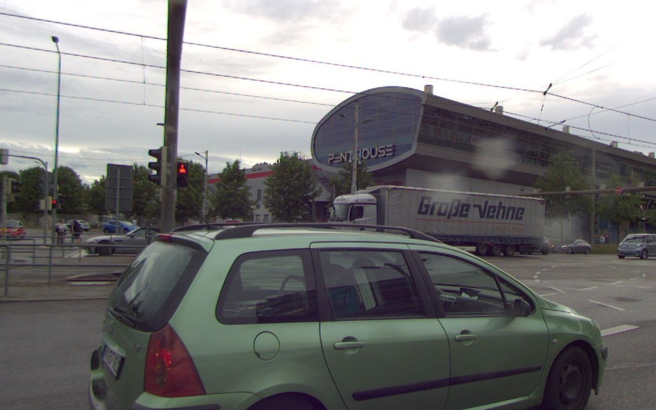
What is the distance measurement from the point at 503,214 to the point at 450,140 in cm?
2728

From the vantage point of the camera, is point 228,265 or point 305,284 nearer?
point 228,265

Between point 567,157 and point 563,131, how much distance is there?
902 inches

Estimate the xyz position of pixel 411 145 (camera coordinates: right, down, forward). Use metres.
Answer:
(9.27, -6.40, 58.53)

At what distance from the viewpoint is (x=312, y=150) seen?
73788mm

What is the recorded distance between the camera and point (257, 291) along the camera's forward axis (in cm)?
337

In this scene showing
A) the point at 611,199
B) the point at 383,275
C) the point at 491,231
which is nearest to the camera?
the point at 383,275

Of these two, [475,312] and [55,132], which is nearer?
[475,312]

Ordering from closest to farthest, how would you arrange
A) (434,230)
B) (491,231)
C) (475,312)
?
(475,312)
(434,230)
(491,231)

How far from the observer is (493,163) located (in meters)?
67.6

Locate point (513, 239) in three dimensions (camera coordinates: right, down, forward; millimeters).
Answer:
(13022, 2292, 36463)

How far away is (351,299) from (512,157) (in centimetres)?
7072

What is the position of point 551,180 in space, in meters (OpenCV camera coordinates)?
(23.83, -2.48, 55.29)

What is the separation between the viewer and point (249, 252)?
3.08m

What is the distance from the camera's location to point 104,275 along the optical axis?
8.53ft

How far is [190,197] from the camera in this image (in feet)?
221

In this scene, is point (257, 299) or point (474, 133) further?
point (474, 133)

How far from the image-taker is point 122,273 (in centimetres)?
265

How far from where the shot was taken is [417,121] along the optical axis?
58.2m

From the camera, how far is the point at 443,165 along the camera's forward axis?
65.9 m

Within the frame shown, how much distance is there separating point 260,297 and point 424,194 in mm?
30261

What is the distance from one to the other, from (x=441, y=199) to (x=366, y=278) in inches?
1212

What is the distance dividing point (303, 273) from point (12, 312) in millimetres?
6982
